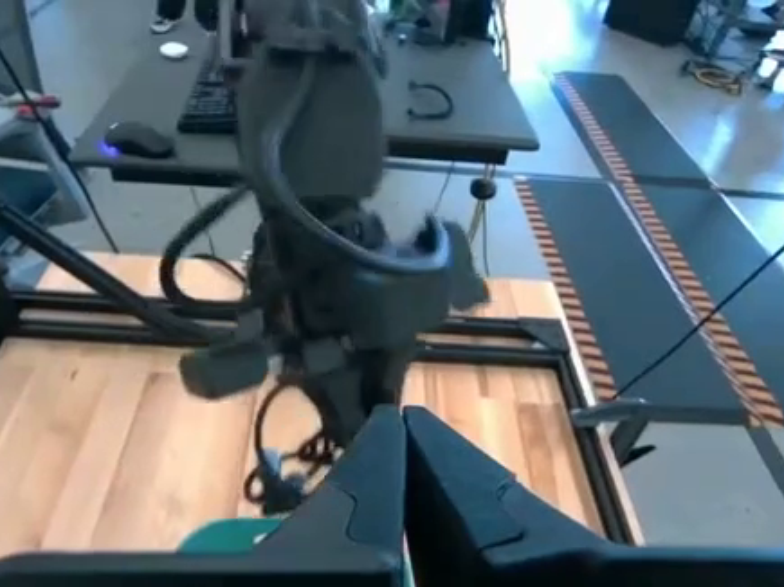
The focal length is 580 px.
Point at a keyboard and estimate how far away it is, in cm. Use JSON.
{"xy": [211, 108], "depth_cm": 107.1}
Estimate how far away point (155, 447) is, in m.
0.65
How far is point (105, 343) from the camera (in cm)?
75.7
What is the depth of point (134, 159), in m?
0.98
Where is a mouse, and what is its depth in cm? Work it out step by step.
Position in the image: (134, 137)
Edges: (107, 133), (171, 146)
Span in pixels = √((171 − 107)² + (146 − 133)²) = 65 px
Physical span ≈ 11.1 cm
Distance = focal length × physical span ÷ span in pixels = 580 × 11.1 ÷ 65 = 99.0 cm
